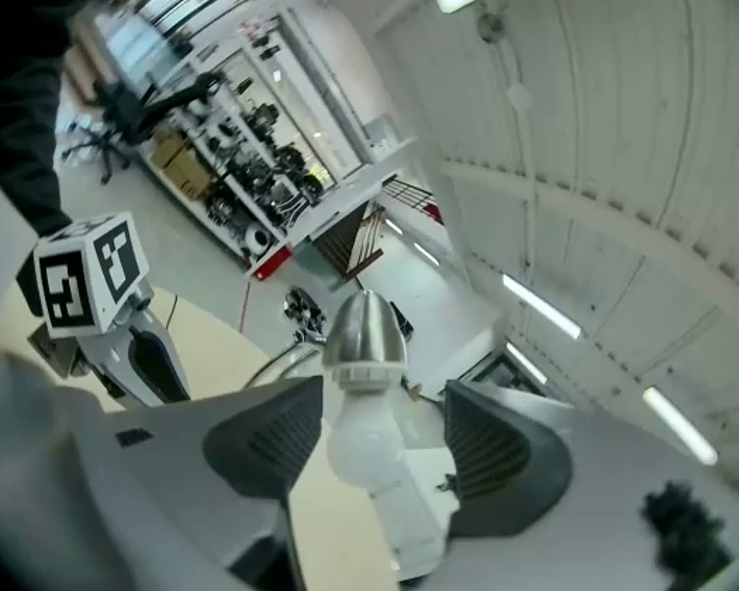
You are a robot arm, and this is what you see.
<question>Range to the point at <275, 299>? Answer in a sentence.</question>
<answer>That's 2.53 m.</answer>
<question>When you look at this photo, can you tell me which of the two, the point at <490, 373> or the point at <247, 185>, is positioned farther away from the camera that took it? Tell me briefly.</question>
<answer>The point at <490, 373>, I'd say.</answer>
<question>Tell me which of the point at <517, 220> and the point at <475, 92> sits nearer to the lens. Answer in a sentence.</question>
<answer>I'd say the point at <475, 92>.</answer>
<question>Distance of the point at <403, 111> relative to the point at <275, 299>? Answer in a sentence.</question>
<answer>It's about 2.84 m.</answer>
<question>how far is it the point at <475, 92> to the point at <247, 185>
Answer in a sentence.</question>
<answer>I get 2.39 m.</answer>
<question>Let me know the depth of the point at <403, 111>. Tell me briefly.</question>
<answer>About 2.07 m.</answer>
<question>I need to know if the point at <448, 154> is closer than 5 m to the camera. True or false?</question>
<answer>True.</answer>
